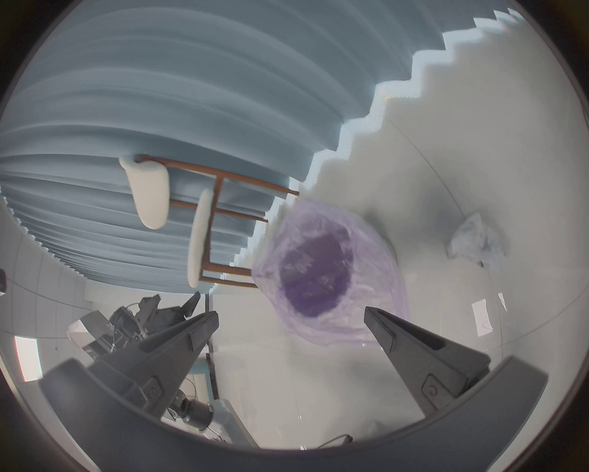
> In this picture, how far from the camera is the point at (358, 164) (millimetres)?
506 millimeters
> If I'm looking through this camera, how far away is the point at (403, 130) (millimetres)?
368 millimeters
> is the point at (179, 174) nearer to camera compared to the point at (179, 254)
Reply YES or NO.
YES
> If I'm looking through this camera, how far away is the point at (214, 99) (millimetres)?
357 millimeters
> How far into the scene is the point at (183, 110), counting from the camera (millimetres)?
367 millimeters
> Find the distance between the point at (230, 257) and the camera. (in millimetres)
1360 millimeters
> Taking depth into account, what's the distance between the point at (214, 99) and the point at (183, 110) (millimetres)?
123 millimeters
